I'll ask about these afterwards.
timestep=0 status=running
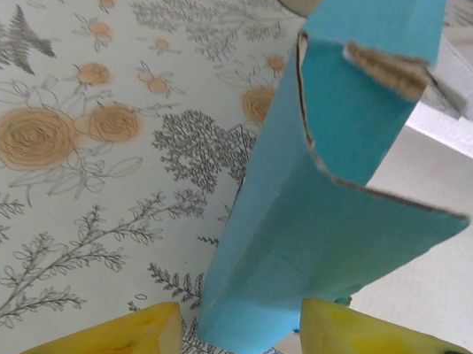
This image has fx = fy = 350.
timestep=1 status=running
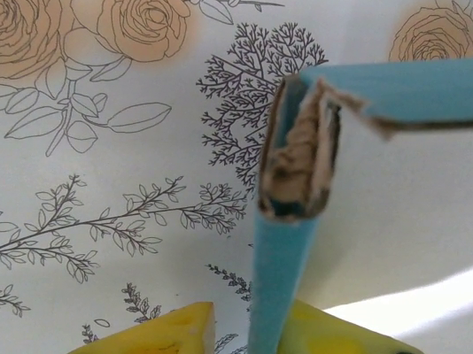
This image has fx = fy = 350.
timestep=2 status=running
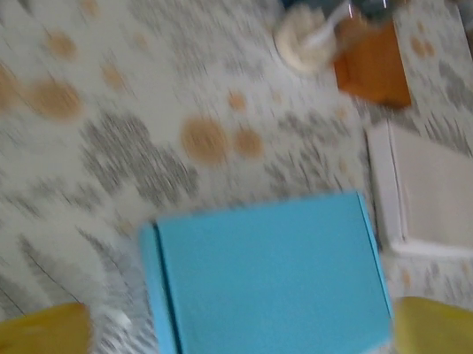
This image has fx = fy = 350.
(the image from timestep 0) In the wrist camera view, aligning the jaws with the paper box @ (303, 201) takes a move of 0.4 in right and 1.6 in up.
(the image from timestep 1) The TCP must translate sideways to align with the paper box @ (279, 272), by 0.6 in right.
